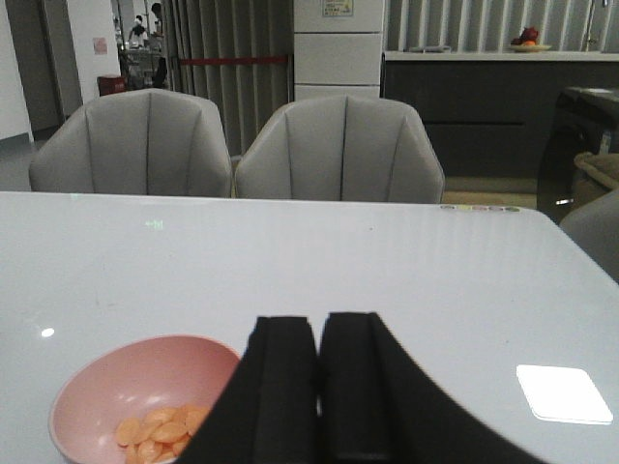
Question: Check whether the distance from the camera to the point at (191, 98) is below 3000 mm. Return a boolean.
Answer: true

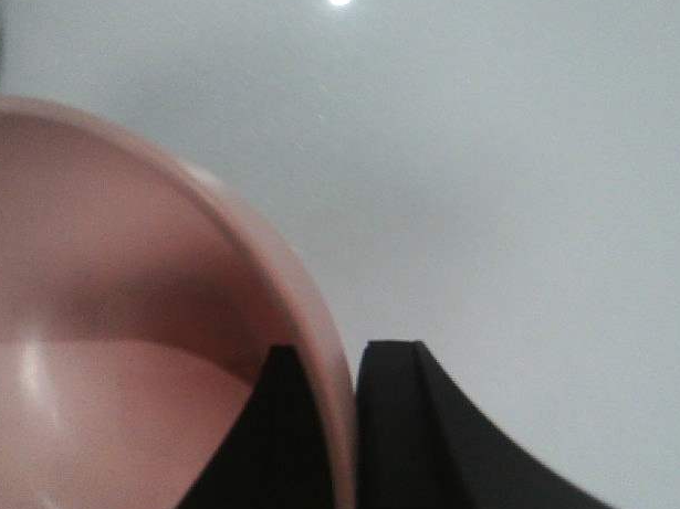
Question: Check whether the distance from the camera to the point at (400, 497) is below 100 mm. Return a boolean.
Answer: true

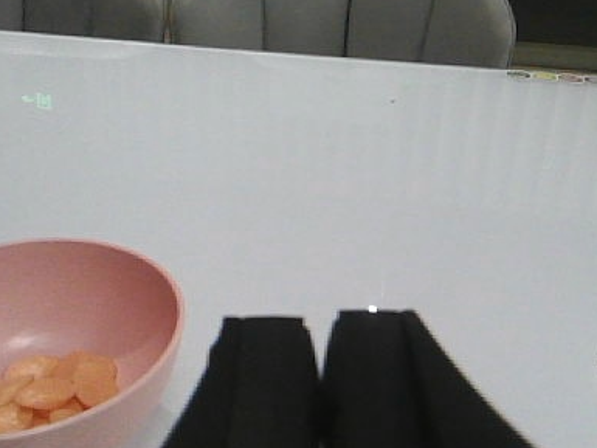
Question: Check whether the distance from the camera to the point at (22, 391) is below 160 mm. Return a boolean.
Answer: false

